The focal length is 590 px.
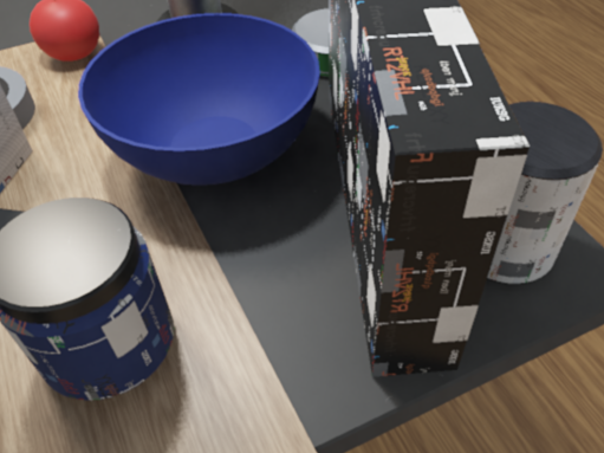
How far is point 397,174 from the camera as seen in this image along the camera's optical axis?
24.4 cm

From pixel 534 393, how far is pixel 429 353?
0.970 m

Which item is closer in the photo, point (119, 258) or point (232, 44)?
point (119, 258)

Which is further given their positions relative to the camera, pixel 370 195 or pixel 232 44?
pixel 232 44

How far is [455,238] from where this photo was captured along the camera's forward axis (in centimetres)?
27.7

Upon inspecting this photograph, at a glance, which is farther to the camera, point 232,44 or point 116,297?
point 232,44

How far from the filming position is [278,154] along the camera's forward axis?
1.509ft

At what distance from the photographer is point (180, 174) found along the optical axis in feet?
1.429

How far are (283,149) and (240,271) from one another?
0.329 feet

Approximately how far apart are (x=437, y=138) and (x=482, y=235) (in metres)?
0.062

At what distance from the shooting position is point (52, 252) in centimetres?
32.2

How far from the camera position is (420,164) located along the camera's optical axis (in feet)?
0.790

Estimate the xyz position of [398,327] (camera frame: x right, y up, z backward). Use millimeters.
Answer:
(55, -57, -332)

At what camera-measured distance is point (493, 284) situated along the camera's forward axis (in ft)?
1.375

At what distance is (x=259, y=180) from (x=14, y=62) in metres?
0.330

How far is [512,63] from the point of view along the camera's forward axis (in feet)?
6.582

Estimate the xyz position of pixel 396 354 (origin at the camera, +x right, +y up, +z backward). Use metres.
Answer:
(0.057, -0.077, -0.354)

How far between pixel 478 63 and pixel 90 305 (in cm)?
22.8

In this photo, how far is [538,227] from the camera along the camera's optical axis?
369mm

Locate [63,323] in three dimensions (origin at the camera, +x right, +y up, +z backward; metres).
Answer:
(-0.124, -0.050, -0.310)

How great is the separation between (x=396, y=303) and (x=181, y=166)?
0.195m
